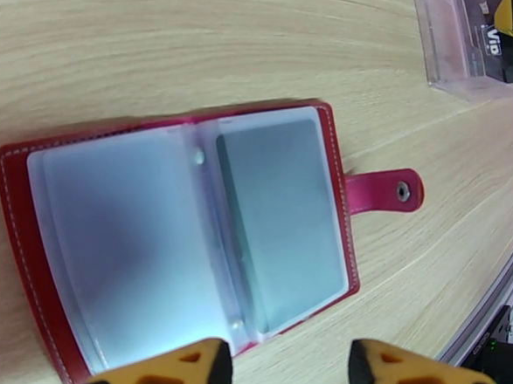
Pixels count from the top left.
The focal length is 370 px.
Operator: Compared with the grey card, is the card holder at 107,250 on the right or the left in the picture?
Robot: left
Operator: If the gripper travels 60 mm the way it's pointing, do its fingertips stop short of the point level with the card holder at 107,250? (yes/no)
Robot: No
